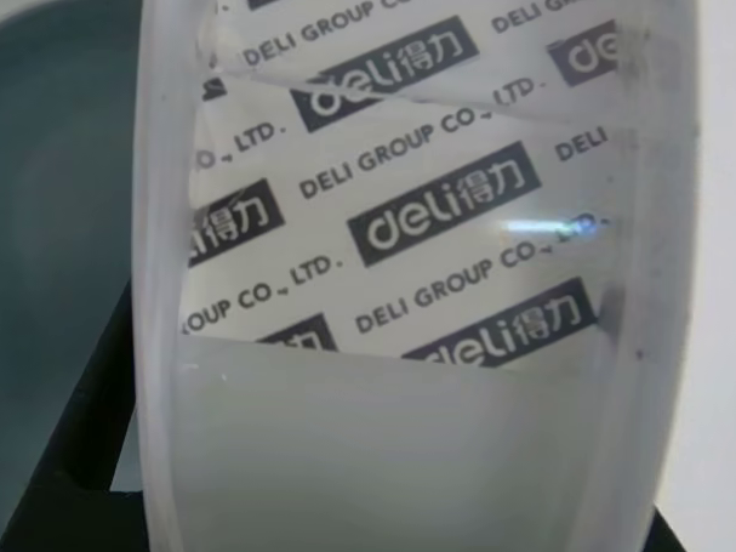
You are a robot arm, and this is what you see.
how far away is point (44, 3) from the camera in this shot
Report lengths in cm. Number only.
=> 17.4
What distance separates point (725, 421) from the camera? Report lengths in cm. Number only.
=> 24.6
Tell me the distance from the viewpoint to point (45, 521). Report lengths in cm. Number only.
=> 7.0
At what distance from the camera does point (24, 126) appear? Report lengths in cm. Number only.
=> 16.9
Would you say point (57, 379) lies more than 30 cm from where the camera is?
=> no
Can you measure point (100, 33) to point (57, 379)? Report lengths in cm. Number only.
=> 8.1
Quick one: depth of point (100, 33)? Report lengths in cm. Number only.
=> 17.6
